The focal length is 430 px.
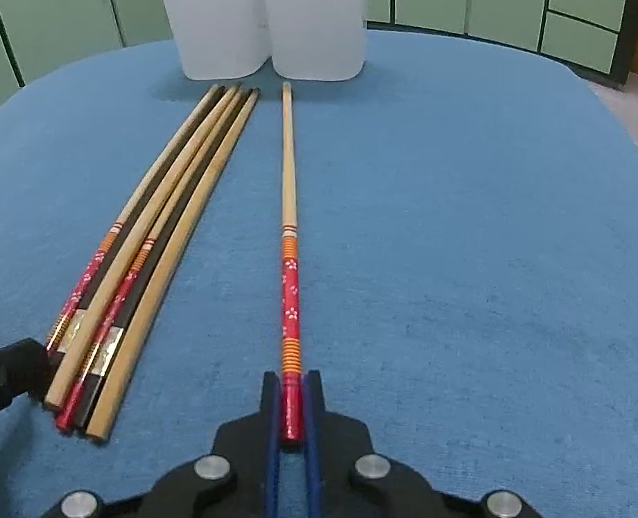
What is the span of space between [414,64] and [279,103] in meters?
0.125

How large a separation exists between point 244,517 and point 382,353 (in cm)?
8.5

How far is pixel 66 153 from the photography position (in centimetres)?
24.8

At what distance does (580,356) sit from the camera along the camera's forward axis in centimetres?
13.4

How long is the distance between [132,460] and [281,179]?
0.145 m

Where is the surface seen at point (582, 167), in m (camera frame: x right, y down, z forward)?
(0.158, -0.056, 0.216)

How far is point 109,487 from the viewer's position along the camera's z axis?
0.107m

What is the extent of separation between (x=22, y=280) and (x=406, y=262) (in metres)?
0.177

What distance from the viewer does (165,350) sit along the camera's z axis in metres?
0.143

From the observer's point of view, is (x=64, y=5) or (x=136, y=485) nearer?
(x=136, y=485)

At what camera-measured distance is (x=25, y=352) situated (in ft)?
0.390

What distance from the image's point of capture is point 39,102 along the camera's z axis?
12.94 inches

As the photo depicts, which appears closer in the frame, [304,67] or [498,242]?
[498,242]

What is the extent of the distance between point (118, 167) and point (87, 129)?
0.077 metres

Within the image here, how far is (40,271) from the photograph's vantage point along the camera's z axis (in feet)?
0.565

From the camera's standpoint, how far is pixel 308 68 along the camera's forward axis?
28.1 centimetres

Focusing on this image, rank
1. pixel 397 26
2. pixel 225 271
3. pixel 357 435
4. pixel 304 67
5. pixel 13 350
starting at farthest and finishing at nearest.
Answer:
pixel 397 26
pixel 304 67
pixel 225 271
pixel 13 350
pixel 357 435

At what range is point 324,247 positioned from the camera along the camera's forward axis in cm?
17.4

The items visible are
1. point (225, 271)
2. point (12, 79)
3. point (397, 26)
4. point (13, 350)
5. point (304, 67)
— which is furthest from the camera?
point (397, 26)

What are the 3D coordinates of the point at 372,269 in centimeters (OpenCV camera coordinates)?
(2.1, 0.4, 16.6)

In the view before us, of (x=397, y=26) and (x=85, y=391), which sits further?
(x=397, y=26)

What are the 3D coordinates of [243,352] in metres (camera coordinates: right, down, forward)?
(-0.026, 0.032, 0.142)

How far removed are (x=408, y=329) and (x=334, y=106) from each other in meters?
0.167
